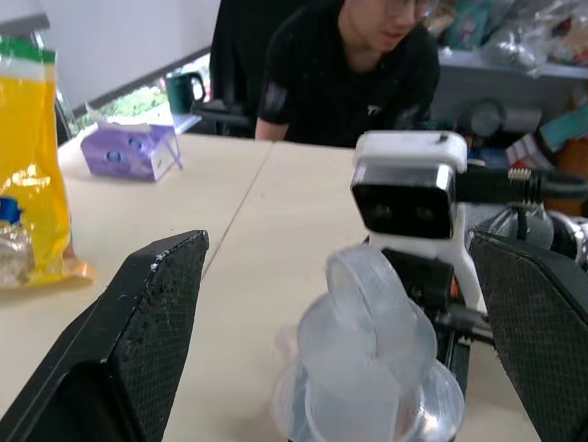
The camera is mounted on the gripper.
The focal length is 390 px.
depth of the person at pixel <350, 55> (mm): 866
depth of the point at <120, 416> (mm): 62
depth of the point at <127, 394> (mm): 61
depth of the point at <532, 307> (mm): 75
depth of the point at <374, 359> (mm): 120
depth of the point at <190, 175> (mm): 614
